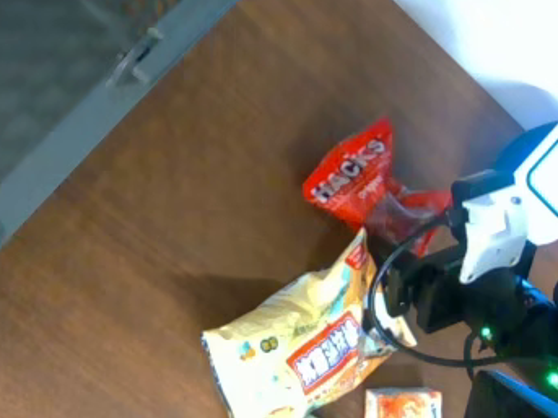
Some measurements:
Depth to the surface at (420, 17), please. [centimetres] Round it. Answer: About 64 centimetres.
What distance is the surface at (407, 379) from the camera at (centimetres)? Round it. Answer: Depth: 57 centimetres.
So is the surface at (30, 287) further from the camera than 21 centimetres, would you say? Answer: Yes.
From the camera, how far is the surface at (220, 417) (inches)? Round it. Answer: Maybe 19 inches.
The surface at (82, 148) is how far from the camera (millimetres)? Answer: Its depth is about 198 millimetres.
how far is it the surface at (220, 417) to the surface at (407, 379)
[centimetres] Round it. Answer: Approximately 21 centimetres.
